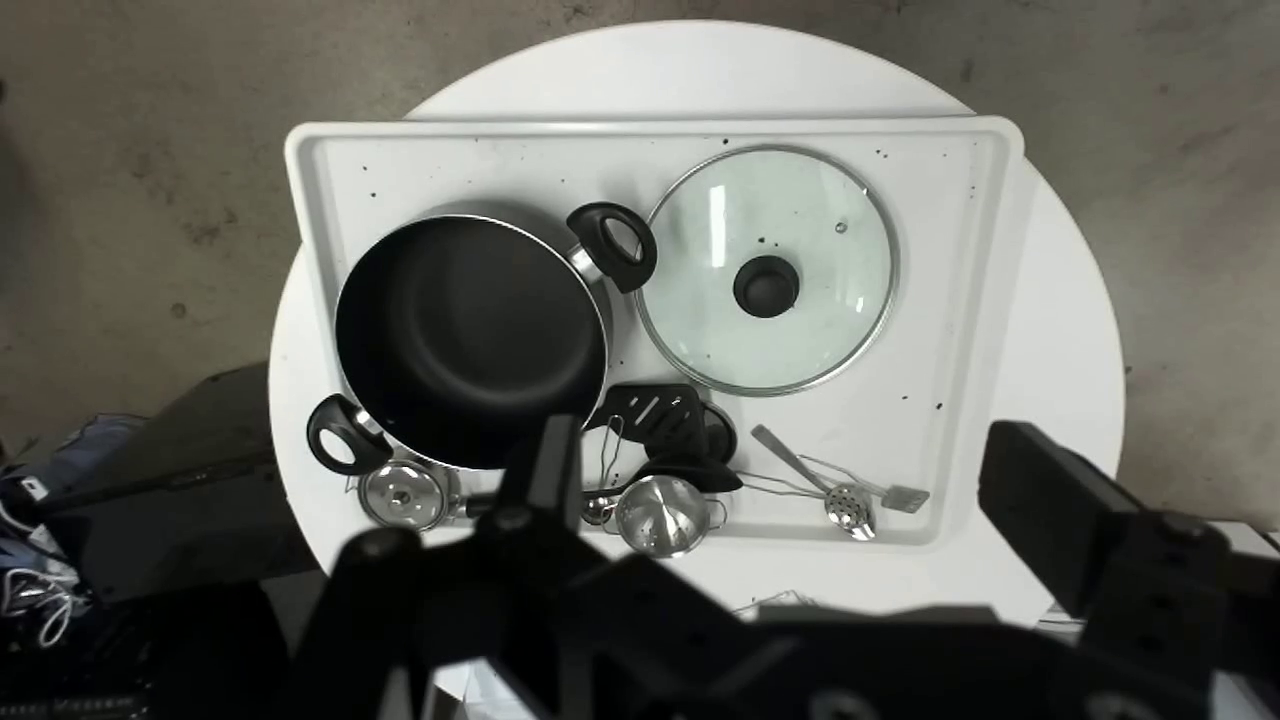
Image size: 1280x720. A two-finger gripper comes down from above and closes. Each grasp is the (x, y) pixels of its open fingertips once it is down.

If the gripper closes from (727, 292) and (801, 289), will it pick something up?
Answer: Yes

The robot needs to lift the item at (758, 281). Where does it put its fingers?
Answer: [[723, 291], [807, 274]]

